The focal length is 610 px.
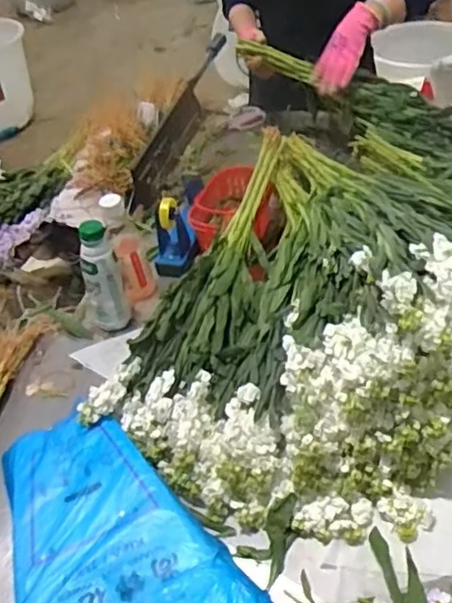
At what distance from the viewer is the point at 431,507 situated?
0.768 metres

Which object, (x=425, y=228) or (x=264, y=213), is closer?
(x=425, y=228)

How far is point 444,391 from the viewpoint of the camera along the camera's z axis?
2.420ft

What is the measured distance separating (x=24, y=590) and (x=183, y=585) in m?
0.191

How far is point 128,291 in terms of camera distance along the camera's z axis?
113.7 centimetres

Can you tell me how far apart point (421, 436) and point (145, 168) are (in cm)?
90.9

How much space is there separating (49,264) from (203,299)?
63.4cm

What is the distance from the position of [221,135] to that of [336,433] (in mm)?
1072

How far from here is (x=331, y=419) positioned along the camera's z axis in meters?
0.770

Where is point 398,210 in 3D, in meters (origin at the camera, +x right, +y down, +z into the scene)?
(0.245, -0.128, 0.874)

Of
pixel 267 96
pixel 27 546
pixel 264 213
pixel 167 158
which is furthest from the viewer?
pixel 267 96

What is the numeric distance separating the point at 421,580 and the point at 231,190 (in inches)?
34.84

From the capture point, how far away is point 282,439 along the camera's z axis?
0.792m

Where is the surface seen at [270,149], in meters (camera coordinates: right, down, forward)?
(0.088, -0.287, 1.207)

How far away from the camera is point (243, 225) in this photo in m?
1.105

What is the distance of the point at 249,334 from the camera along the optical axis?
97.7cm

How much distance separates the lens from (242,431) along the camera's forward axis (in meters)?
0.802

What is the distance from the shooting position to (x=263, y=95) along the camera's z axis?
1.706 m

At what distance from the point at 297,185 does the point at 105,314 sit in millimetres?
426

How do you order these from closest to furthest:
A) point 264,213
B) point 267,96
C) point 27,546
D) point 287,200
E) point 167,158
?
1. point 27,546
2. point 287,200
3. point 264,213
4. point 167,158
5. point 267,96

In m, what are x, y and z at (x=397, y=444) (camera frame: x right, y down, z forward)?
(0.217, 0.181, 0.752)

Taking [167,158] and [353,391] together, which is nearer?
[353,391]
